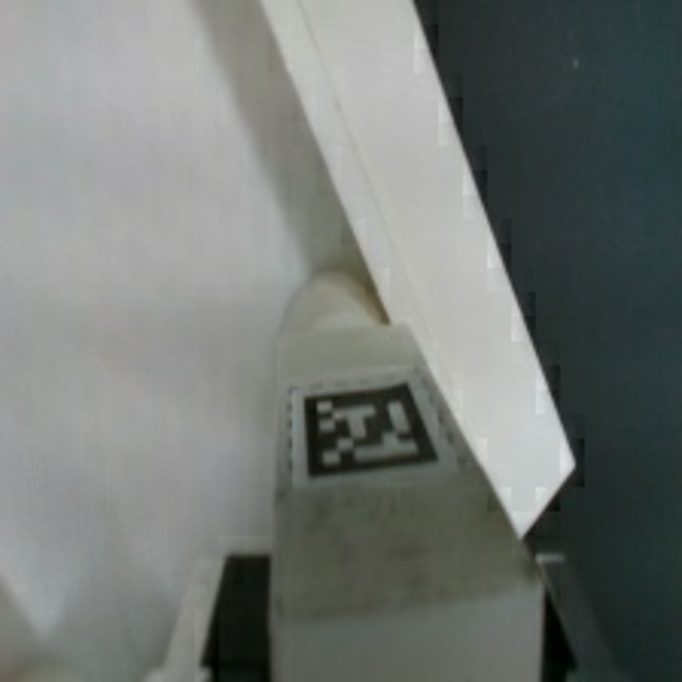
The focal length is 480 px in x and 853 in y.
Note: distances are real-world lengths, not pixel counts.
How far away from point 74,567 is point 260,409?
6.5 cm

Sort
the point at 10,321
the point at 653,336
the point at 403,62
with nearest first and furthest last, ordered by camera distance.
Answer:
the point at 403,62, the point at 10,321, the point at 653,336

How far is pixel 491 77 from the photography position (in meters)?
0.14

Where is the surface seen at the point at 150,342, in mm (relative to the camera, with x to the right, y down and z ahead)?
(-58, 1, 142)

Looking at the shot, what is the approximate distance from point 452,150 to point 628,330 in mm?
84

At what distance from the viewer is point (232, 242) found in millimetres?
139

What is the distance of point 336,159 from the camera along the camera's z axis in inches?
4.38

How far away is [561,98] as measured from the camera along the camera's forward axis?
14.3cm

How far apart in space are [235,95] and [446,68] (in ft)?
0.20

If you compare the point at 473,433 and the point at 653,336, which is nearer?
the point at 473,433

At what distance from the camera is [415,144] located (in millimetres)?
112

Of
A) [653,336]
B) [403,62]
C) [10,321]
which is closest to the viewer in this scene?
[403,62]

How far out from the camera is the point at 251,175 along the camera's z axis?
0.448 ft

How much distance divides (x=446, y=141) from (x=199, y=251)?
72 mm

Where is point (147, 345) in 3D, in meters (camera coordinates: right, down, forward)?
(-0.058, 0.002, 0.142)

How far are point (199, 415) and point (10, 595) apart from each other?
6.9cm

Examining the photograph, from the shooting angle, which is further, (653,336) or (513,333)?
(653,336)

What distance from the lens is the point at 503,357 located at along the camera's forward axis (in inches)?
4.85

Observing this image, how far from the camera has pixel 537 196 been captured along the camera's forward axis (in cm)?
14.7

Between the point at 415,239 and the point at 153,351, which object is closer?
the point at 415,239

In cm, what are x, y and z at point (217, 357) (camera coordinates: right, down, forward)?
(-3.9, 0.4, 14.5)

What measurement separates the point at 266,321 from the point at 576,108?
3.91 inches

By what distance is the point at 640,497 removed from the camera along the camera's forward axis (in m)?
0.17
